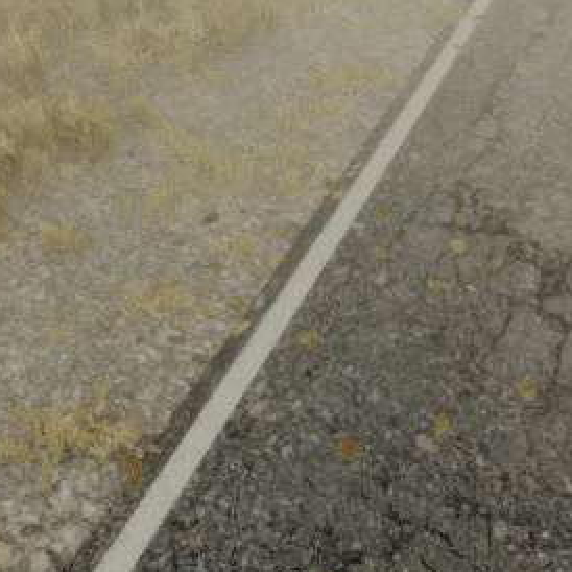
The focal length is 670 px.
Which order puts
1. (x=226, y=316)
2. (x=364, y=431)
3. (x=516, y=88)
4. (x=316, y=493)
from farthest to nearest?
(x=516, y=88) > (x=226, y=316) > (x=364, y=431) > (x=316, y=493)

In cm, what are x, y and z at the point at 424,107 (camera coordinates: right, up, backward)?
(131, 162, -642)

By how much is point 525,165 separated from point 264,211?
2.31m

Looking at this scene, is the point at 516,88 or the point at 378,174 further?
the point at 516,88

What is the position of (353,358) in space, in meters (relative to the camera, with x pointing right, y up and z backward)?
(0.44, -0.49, -4.27)

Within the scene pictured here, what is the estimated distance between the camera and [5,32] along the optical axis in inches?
268

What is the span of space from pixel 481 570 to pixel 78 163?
4.35m

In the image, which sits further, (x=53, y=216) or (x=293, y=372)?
(x=53, y=216)

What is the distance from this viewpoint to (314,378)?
4.15m

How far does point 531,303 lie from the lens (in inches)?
184

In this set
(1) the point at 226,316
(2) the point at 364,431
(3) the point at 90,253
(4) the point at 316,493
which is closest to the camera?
(4) the point at 316,493

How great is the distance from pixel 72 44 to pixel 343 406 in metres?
4.78

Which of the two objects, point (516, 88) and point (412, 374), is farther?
point (516, 88)

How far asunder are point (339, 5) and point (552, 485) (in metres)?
6.15

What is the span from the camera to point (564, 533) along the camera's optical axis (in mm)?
3468

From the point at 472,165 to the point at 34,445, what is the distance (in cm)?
410

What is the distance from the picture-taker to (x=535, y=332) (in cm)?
449

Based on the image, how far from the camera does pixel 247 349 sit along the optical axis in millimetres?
4299

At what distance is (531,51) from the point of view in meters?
7.27

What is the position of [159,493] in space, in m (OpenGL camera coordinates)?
(-0.69, -1.15, -3.56)

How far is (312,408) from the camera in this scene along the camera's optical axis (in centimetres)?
399

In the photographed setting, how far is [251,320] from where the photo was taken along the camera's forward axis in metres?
4.53

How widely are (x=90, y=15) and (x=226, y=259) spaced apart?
3627mm
